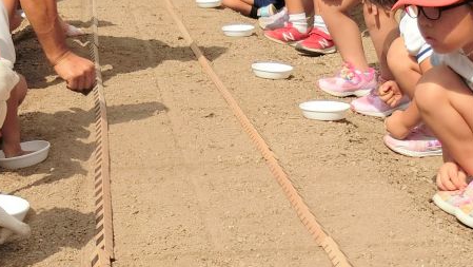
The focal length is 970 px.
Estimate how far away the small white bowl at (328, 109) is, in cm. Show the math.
Endpoints: (299, 110), (349, 110)
True size ≈ 22.9 cm
Size in pixels = 349 - 299 = 50 px
Distance = focal length × true size / size in pixels = 970 × 22.9 / 50 = 444.3 cm
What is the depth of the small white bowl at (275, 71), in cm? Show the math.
Endpoints: (251, 71), (294, 71)
True size ≈ 23.0 cm
Size in pixels = 294 - 251 = 43 px
Distance = focal length × true size / size in pixels = 970 × 23.0 / 43 = 518.8 cm
